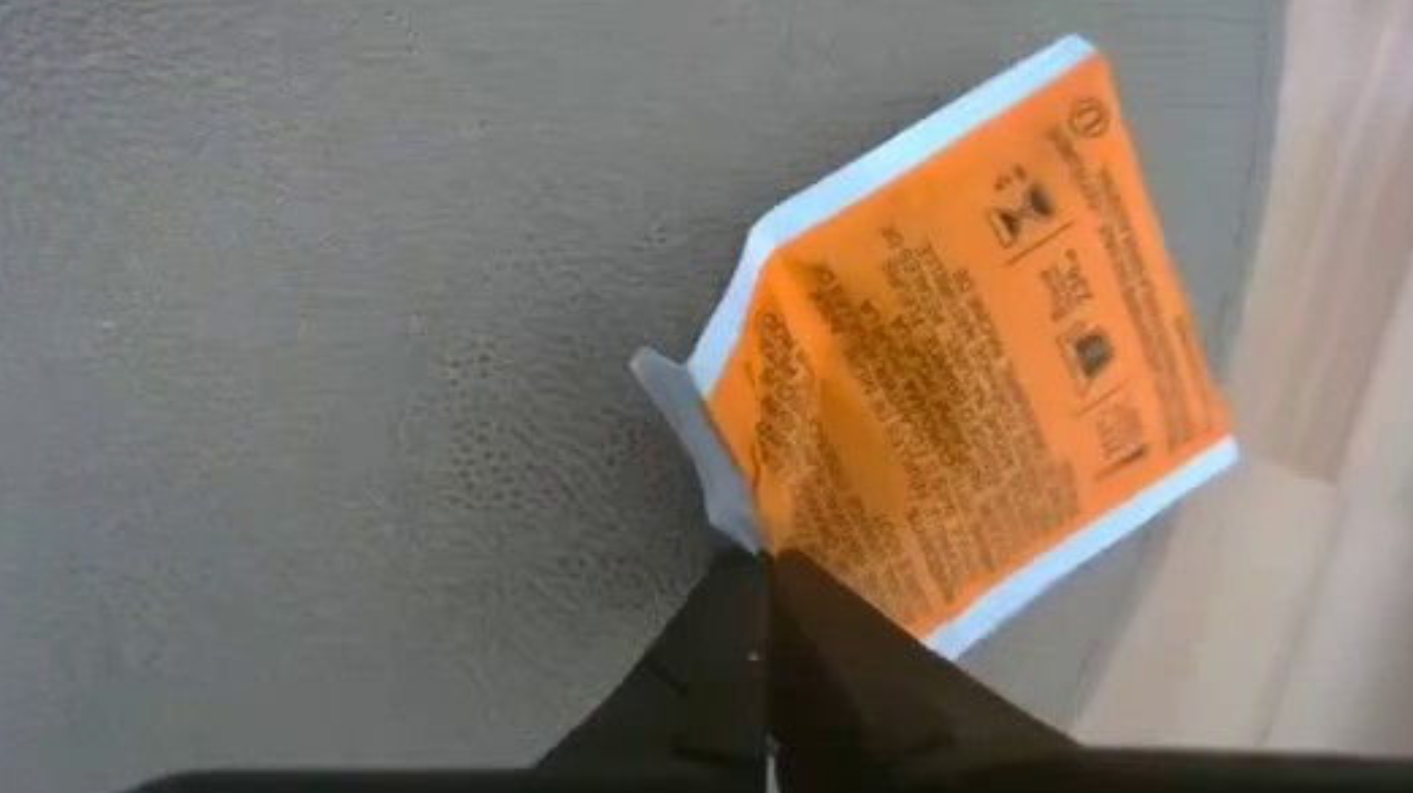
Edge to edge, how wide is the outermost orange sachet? I'd put it at 6.5 cm.
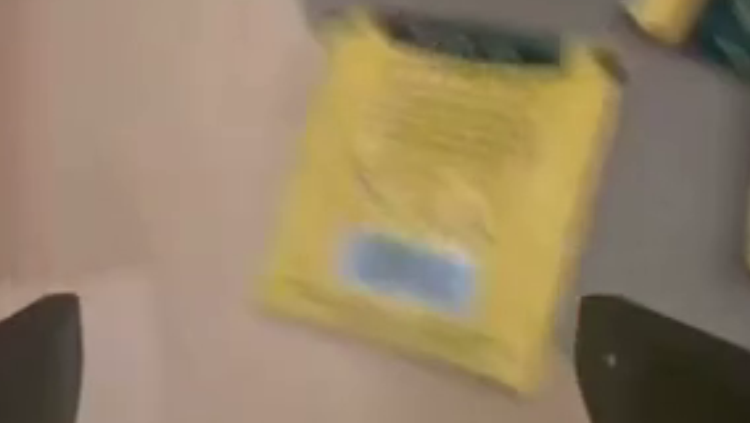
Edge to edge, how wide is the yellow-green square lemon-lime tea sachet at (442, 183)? I'd put it at 6.3 cm.
